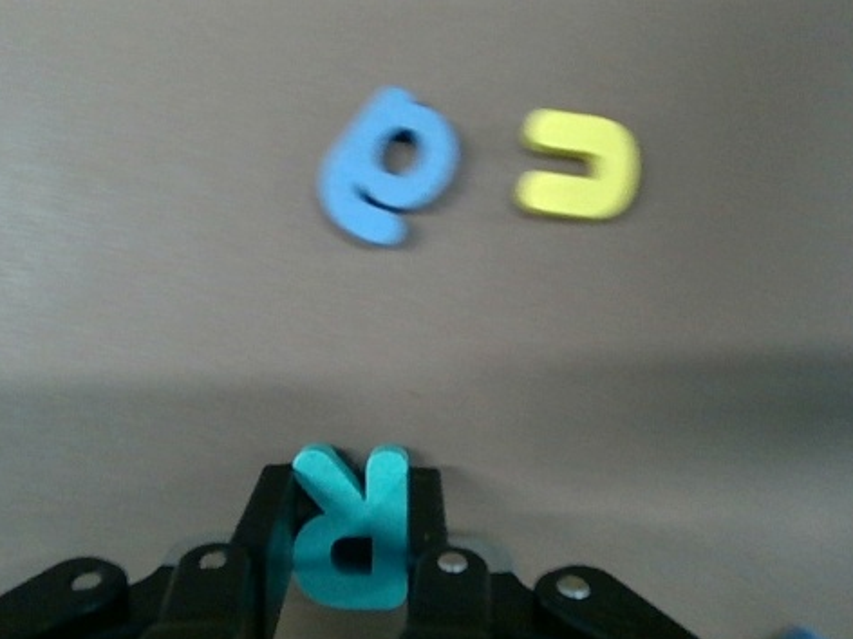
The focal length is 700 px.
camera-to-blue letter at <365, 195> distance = 15.9 centimeters
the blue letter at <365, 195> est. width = 3.3 centimeters
